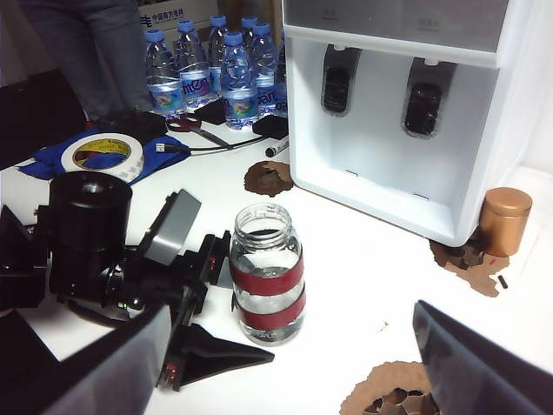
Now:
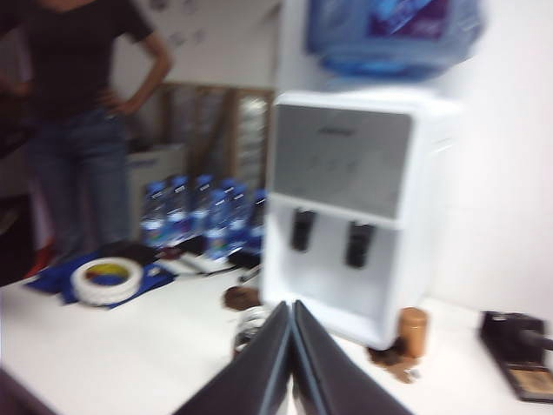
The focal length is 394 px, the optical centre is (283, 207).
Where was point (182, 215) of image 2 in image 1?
[199, 72]
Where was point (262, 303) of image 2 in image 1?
[293, 183]
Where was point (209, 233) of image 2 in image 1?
[229, 94]
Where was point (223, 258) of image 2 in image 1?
[250, 126]
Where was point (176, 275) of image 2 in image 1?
[190, 150]
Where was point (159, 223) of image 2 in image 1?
[169, 84]
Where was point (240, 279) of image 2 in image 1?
[269, 152]
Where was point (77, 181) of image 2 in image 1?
[92, 41]
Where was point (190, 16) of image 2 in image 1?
out of view
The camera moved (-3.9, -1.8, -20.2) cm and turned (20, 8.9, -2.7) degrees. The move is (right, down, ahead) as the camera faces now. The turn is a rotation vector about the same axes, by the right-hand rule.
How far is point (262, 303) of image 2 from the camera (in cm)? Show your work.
Match in image 1: (293, 183)
Lens distortion: small
Without the rotation = (293, 183) rotated by (-20, -8.9, 2.7) degrees = (228, 323)
Parallax in x = 228 − 262 = -34 px
Pixels from centre = 228 − 283 = -55 px
Depth = (focal length × move right − pixels from centre × move ahead) / parallax = (394 × (-3.9) − (-55) × (-20.2)) / (-34) = (-1536.6 − 1111) / (-34) = -2647.6 / (-34) = 77.9 cm
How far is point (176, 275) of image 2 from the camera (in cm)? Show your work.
Match in image 1: (190, 150)
Lens distortion: small
Without the rotation = (190, 150) rotated by (-20, -8.9, 2.7) degrees = (120, 284)
Parallax in x = 120 − 176 = -56 px
Pixels from centre = 120 − 283 = -163 px
Depth = (focal length × move right − pixels from centre × move ahead) / parallax = (394 × (-3.9) − (-163) × (-20.2)) / (-56) = (-1536.6 − 3292.6) / (-56) = -4829.2 / (-56) = 86.2 cm
